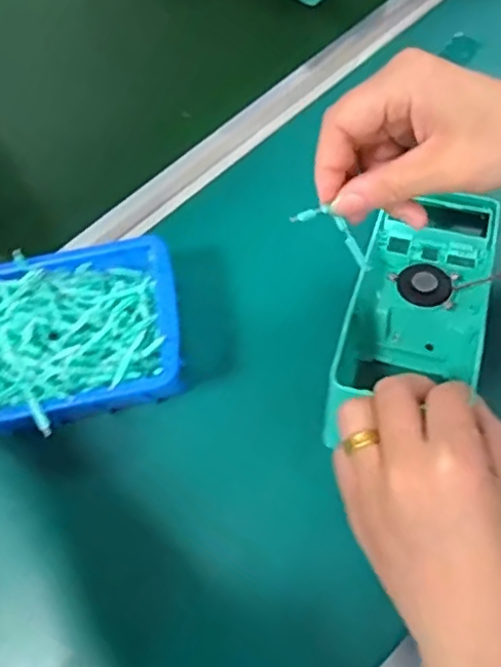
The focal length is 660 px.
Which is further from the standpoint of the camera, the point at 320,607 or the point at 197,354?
the point at 197,354

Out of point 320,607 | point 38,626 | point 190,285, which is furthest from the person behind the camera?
point 190,285

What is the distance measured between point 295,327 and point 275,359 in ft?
0.083

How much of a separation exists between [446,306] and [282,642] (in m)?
0.205

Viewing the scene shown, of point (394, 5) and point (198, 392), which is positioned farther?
point (394, 5)

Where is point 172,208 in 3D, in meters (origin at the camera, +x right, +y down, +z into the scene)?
(-0.054, -0.092, 0.482)

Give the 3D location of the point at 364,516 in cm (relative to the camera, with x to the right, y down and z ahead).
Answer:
(5.5, 8.3, 32.0)

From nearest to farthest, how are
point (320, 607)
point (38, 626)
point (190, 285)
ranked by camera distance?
point (320, 607)
point (38, 626)
point (190, 285)

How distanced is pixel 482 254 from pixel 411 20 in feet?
0.737

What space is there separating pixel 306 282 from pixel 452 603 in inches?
8.82

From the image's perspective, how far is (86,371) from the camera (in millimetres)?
397

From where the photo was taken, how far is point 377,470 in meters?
0.315

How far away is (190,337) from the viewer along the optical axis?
453 mm

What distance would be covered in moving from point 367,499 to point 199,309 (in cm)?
19.0

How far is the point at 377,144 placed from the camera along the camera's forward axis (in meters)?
0.334

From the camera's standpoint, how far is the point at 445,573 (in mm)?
297

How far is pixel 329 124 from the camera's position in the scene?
308 millimetres

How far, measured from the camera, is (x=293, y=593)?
0.381 metres

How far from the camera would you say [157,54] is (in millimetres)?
905

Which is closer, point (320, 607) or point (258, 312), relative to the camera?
point (320, 607)

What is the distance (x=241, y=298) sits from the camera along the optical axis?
0.458 m

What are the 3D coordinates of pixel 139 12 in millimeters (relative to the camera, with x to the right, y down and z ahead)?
(-152, -442, 889)

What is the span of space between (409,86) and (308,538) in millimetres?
252
